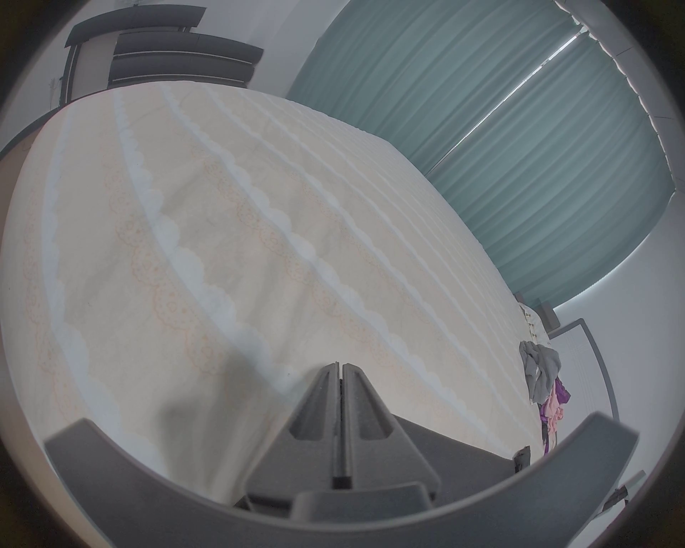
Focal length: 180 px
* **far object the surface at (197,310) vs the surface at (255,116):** the surface at (255,116)
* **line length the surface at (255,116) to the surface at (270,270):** 11 inches
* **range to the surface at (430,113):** 42 inches
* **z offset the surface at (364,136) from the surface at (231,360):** 22 inches
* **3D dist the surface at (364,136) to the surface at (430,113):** 39 inches
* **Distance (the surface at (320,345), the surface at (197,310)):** 3 inches
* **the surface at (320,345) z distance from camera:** 4 inches
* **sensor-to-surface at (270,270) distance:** 5 inches
